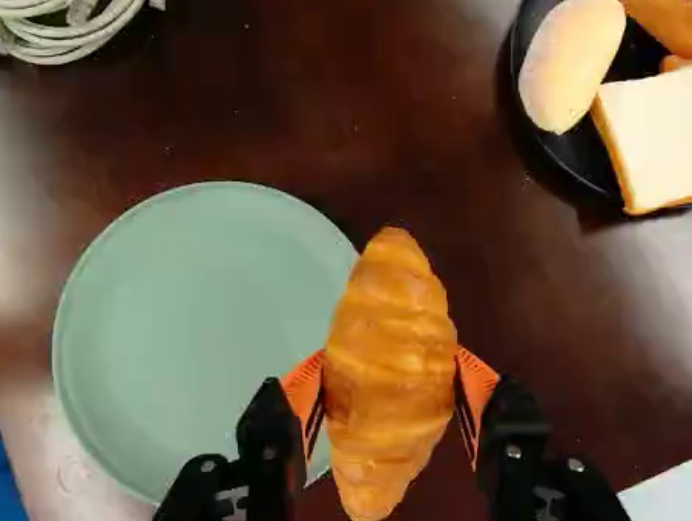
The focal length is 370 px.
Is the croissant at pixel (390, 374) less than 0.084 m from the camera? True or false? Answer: False.
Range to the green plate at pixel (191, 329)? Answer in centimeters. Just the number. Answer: 30.9
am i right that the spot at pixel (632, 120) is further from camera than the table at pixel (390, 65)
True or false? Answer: False.
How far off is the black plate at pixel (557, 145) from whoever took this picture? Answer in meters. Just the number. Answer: 0.302
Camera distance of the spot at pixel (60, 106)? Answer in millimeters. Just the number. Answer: 362
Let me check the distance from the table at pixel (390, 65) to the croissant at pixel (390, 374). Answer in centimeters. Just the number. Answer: 29.2
